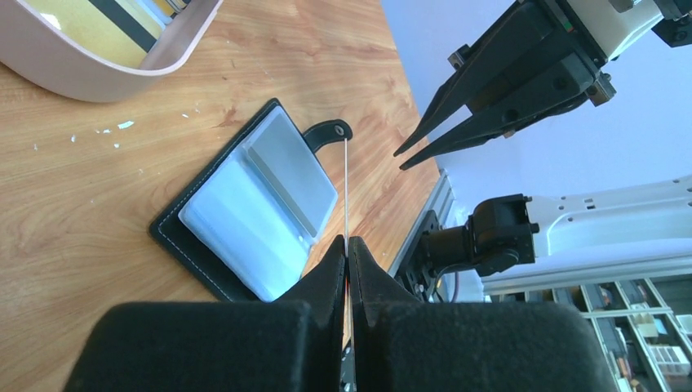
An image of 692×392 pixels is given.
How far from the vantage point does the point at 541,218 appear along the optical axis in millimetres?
413

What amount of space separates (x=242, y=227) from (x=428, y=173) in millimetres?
491

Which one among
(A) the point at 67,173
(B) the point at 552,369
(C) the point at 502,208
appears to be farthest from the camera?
(C) the point at 502,208

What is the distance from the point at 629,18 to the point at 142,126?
10.21 inches

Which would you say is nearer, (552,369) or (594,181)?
(552,369)

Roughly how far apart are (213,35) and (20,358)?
0.214 meters

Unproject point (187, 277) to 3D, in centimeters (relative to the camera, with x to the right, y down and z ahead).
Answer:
(-8.8, 4.1, 18.7)

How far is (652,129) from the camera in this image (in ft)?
2.040

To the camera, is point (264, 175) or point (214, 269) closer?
point (214, 269)

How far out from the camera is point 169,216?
0.592 feet

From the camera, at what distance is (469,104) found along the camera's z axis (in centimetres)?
24.4

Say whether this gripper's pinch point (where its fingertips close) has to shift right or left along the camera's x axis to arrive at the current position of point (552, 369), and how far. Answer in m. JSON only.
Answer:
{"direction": "right", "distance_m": 0.018}

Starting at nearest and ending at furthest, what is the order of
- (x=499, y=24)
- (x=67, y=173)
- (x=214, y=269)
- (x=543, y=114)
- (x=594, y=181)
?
(x=67, y=173) < (x=214, y=269) < (x=499, y=24) < (x=543, y=114) < (x=594, y=181)

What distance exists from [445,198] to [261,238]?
21.67 inches

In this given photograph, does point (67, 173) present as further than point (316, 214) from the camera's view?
No

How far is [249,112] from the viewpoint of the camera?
0.262 m

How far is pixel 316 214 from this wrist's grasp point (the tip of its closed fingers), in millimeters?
135

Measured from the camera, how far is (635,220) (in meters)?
0.380

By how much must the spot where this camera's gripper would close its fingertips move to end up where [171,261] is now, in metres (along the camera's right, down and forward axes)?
(-0.093, 0.014, 0.033)

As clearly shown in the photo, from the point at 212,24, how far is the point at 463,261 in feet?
1.276

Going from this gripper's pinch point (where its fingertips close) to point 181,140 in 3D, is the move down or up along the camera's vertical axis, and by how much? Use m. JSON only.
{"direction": "up", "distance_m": 0.053}

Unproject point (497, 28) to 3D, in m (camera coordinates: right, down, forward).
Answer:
(0.087, -0.103, 0.210)

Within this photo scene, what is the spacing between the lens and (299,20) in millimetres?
365

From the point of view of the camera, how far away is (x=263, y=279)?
220 millimetres

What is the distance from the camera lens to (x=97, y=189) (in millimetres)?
159

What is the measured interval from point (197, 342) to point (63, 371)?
15.0 cm

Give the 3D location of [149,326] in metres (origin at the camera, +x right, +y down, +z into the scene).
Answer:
(-0.019, 0.012, 0.033)
